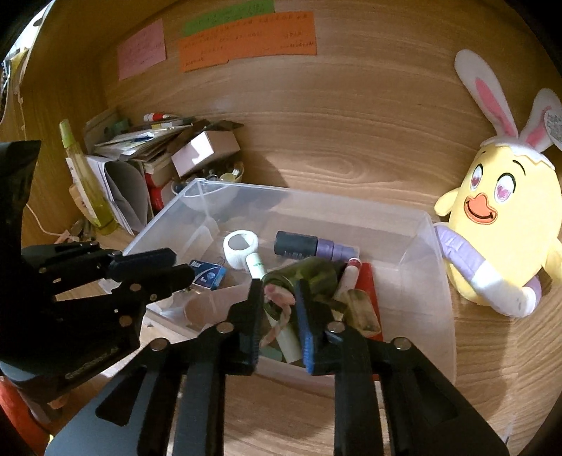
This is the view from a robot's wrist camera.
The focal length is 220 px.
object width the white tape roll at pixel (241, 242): 35mm
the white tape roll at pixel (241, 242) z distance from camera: 233mm
